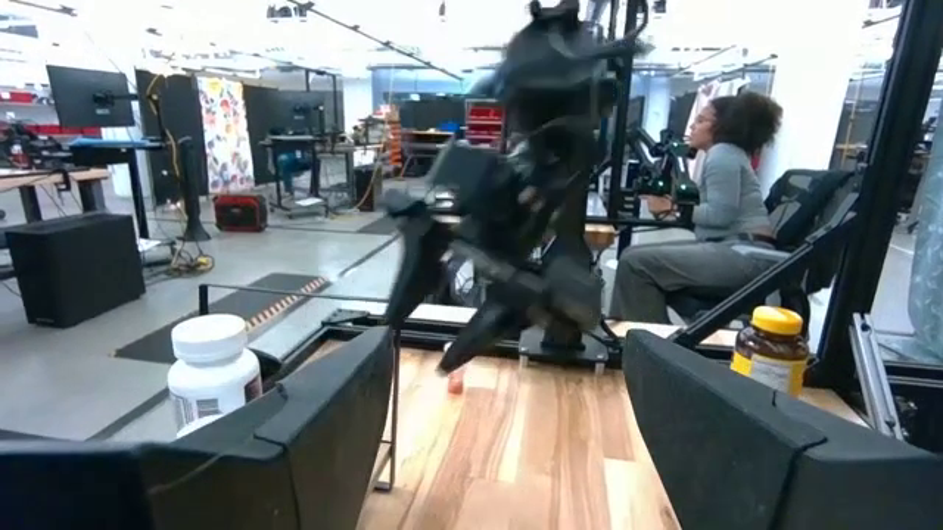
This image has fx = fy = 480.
Question: As pictured, is the white cap at column 208, row 337 to the right or the left of the gripper fingers?
a: right
b: left
Answer: b

Question: gripper close to the white bottle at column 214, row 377: should it move right or left to back off?
a: left
b: right
Answer: b

Question: Hey, if I nudge the gripper 10cm forward, are the fingertips going to end up short of the white cap at column 208, row 337?
a: Yes
b: No
Answer: a

